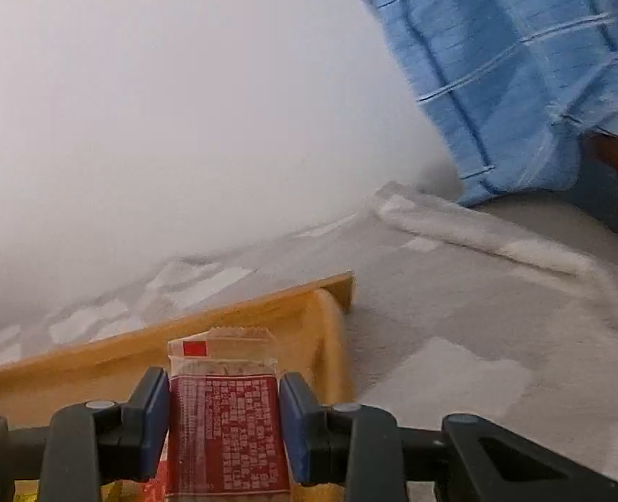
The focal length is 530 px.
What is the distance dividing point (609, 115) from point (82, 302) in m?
0.62

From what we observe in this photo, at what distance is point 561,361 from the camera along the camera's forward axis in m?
0.26

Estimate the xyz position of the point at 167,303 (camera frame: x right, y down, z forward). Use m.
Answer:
(-0.140, 0.052, 0.512)

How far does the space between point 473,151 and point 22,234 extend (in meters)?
0.57

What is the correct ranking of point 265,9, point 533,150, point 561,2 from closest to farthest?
point 561,2 → point 533,150 → point 265,9

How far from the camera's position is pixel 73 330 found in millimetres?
524

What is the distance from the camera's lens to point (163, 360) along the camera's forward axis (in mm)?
375

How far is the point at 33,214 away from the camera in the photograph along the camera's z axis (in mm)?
621

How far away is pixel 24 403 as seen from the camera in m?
0.38

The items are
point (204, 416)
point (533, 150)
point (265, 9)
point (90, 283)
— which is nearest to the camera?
point (204, 416)

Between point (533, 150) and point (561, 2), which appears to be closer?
point (561, 2)

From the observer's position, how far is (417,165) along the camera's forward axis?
0.61 metres

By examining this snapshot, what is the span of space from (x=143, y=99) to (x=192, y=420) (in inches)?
20.70

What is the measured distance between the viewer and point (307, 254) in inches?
20.69

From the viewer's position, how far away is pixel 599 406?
220 millimetres

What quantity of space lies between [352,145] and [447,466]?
0.54 meters

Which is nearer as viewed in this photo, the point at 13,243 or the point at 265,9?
the point at 265,9

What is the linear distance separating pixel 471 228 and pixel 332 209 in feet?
0.78

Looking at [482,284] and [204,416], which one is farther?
[482,284]

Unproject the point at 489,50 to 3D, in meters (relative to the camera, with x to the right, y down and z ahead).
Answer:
(0.181, -0.192, 0.473)

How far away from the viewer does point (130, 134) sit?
0.59 metres

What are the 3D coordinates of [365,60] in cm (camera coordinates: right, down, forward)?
(6.7, -20.7, 55.6)

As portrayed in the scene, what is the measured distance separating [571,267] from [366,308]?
0.15 m
